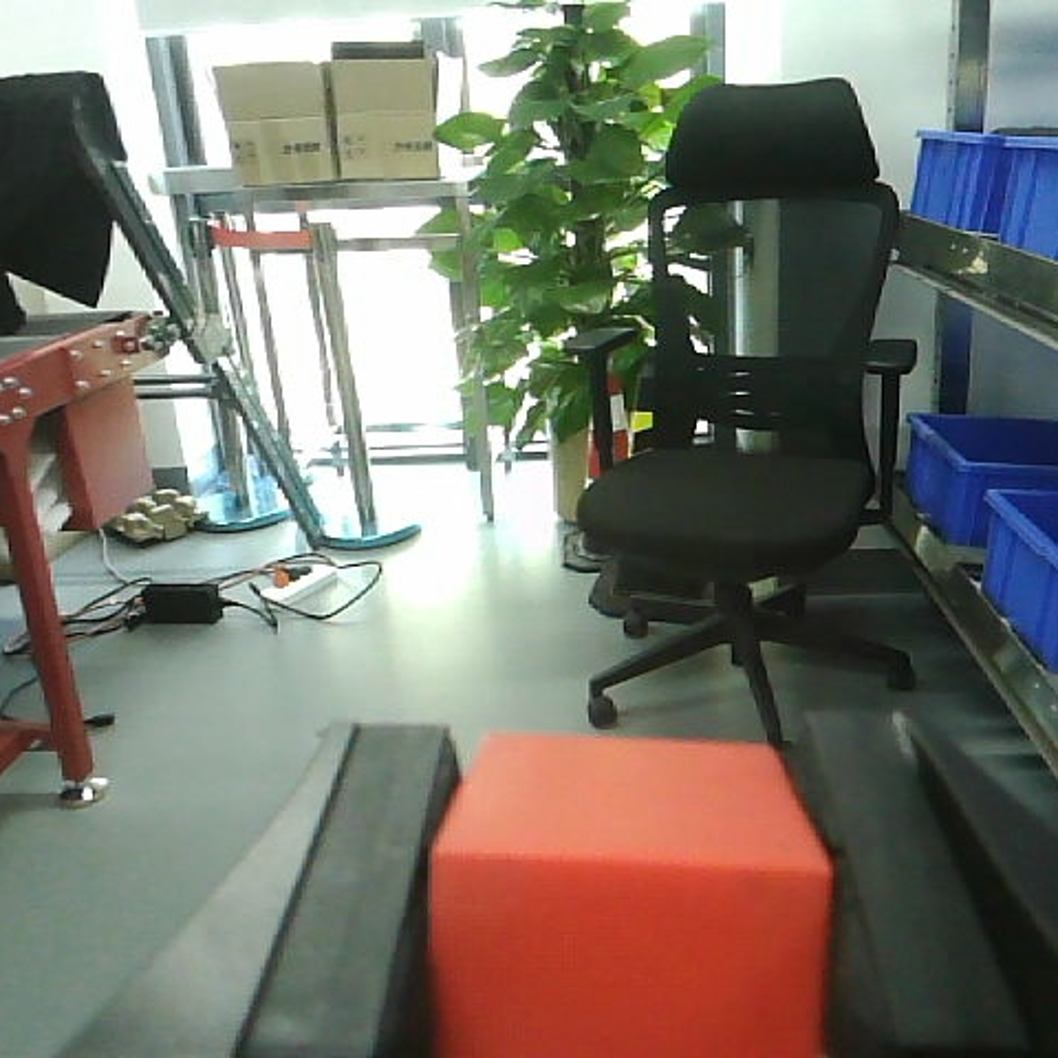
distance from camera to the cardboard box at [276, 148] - 2.65 metres
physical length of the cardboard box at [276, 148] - 0.24 metres
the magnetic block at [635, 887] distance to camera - 0.08 metres
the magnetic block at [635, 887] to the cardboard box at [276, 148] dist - 2.83 metres
